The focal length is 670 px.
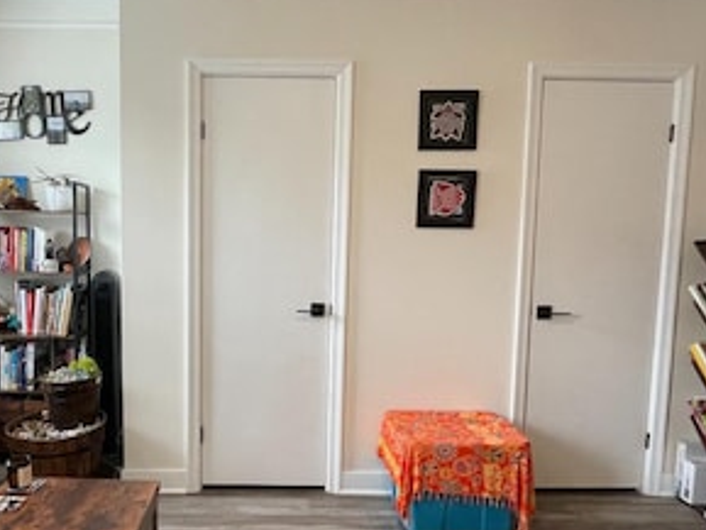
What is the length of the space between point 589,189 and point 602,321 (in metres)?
0.65

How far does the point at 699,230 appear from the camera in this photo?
3.54 m

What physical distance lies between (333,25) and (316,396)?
1781 mm

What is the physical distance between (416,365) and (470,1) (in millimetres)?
1740

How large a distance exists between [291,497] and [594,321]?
1725 millimetres

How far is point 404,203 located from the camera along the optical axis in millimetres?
3310

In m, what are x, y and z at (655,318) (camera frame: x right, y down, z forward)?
(1.45, 0.28, 3.54)

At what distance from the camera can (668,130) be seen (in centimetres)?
348

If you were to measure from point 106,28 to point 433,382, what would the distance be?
264 centimetres

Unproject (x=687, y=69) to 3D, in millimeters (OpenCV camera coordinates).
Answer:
(1534, -905, 3461)

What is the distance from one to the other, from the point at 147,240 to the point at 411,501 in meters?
1.70

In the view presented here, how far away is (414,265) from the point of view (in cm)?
334

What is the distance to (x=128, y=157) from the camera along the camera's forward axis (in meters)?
3.10

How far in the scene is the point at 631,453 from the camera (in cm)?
358

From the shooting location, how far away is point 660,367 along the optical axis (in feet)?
11.6

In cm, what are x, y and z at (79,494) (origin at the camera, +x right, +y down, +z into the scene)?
(-87, 73, 200)

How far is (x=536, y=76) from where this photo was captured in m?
3.35

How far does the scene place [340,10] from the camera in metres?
3.22
